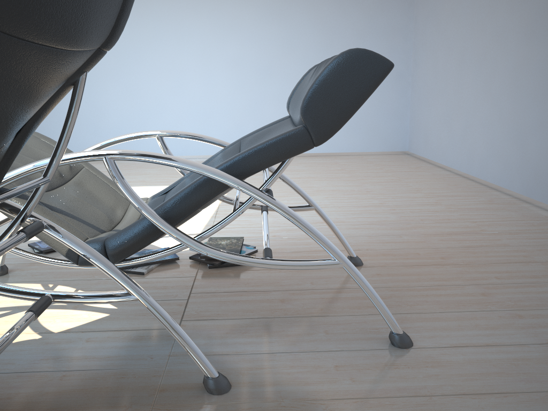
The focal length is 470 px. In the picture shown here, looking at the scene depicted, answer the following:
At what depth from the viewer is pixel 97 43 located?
1.00 metres

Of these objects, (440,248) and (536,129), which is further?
(536,129)

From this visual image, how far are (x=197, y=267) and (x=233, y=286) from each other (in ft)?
1.02

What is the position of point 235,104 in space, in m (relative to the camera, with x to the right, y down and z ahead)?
(-0.50, -1.31, 6.13)

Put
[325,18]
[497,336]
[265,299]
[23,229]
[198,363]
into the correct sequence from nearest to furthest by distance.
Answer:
[23,229], [198,363], [497,336], [265,299], [325,18]

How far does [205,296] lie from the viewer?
1988mm

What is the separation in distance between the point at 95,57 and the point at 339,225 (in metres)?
2.16

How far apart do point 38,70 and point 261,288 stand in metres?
1.43

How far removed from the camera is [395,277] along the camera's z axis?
216 centimetres

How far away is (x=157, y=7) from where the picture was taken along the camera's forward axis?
5.83m

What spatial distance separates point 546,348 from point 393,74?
5.09m

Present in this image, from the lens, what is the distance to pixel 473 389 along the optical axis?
1.34 meters

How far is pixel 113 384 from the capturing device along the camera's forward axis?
139cm

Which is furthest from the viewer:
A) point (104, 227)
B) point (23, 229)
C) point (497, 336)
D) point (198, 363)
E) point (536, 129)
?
point (536, 129)

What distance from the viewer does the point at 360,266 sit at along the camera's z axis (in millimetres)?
2307

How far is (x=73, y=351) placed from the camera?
62.2 inches

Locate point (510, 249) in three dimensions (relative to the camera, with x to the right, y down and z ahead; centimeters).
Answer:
(125, 23, 251)

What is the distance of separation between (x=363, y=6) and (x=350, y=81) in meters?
5.06

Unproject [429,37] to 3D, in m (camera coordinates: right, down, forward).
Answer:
(1.79, -1.92, 5.44)

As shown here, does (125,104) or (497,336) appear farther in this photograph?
(125,104)

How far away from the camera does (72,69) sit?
3.21ft

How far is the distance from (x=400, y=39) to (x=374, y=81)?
5.10 m

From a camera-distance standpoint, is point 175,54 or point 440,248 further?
point 175,54
